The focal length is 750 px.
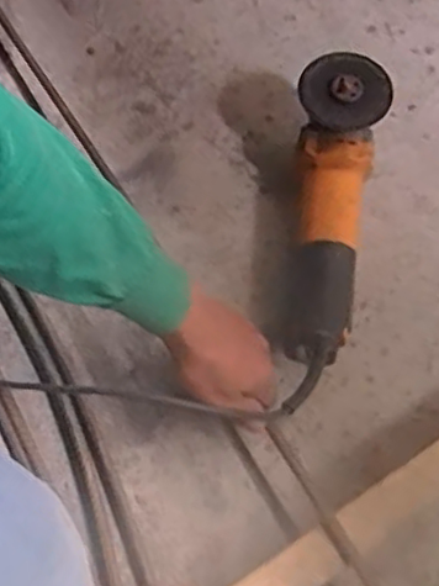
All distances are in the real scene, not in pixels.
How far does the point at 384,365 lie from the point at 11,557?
0.491 metres

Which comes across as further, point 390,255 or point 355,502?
point 390,255

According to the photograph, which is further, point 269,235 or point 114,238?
point 269,235

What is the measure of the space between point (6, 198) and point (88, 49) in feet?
1.523

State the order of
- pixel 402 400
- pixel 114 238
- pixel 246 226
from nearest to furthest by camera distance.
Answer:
1. pixel 114 238
2. pixel 402 400
3. pixel 246 226

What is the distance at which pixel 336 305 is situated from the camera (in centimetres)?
65.1

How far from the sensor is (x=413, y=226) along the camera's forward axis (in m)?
0.762

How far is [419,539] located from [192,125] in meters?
0.467

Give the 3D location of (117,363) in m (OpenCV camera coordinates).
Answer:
(-0.095, 0.066, 0.692)

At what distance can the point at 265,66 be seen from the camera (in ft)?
2.735

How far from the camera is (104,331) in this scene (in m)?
0.704

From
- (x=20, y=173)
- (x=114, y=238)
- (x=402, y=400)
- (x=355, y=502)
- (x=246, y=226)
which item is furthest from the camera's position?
(x=246, y=226)

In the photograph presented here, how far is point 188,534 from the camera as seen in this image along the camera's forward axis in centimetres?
62.9

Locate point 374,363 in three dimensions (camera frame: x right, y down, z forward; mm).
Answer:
(141, 65, 696)

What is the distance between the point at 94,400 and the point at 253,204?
25.7 centimetres

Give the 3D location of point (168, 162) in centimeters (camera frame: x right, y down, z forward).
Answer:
(-5.4, -13.7, 79.1)

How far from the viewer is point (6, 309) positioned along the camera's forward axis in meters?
0.707

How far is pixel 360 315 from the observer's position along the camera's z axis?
0.715m

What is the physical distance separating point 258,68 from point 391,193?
204 mm

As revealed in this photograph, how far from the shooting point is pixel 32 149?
1.444 ft

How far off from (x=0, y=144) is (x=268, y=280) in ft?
1.158

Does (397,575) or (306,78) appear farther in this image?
(306,78)

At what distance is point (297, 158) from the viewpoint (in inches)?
29.36
